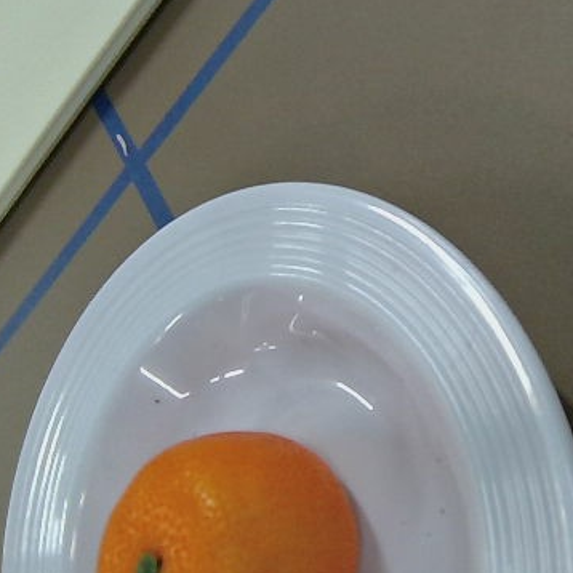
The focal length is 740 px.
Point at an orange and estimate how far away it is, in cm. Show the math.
Position in the image: (228, 554)
Edges: (101, 545), (359, 545)
Apparent span = 359 - 101 = 258 px
True span: about 7.0 cm
Distance = focal length * true span / apparent span = 740 * 7.0 / 258 = 20.1 cm
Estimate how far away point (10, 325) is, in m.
0.36
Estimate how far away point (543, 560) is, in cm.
16.3
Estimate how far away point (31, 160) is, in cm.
36.8
